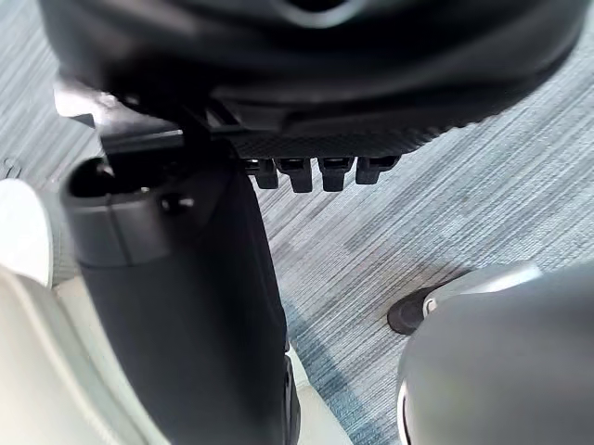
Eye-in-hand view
What depth does the camera see the point at (347, 384) at? roughly 56.3 cm
What depth would a depth sensor at the camera report for the point at (576, 61)? roughly 53.7 cm
Please tell me the depth of the point at (102, 424) as seen from the camera. roughly 26.4 cm
